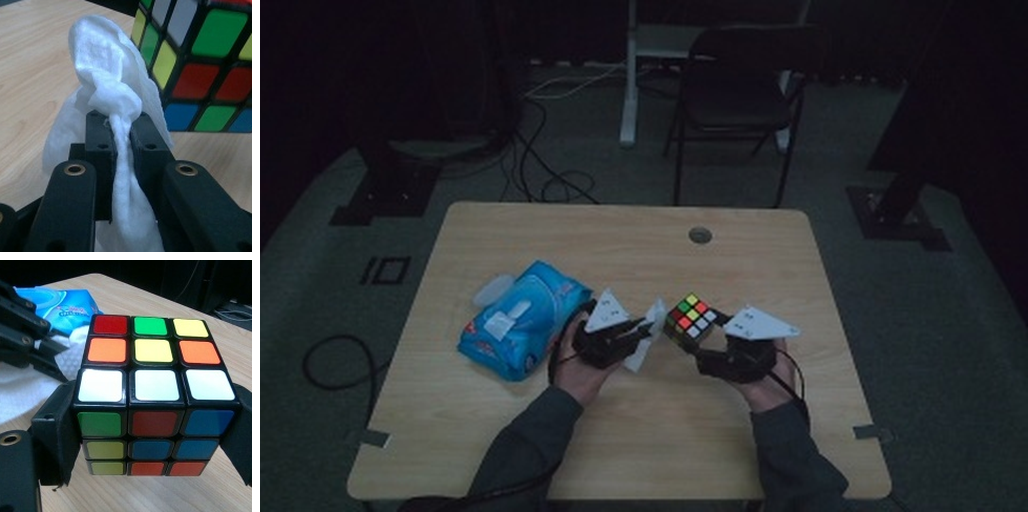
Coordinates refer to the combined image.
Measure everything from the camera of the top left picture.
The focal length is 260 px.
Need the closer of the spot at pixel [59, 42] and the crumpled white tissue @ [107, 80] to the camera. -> The crumpled white tissue @ [107, 80]
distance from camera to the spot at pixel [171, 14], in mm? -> Around 97 millimeters
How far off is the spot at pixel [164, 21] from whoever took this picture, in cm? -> Around 10.3 centimeters
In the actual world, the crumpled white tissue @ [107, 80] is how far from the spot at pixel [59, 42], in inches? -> Around 11.6 inches
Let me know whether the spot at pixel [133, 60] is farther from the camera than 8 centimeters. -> Yes
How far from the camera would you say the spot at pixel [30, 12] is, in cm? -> Around 42.1 centimeters
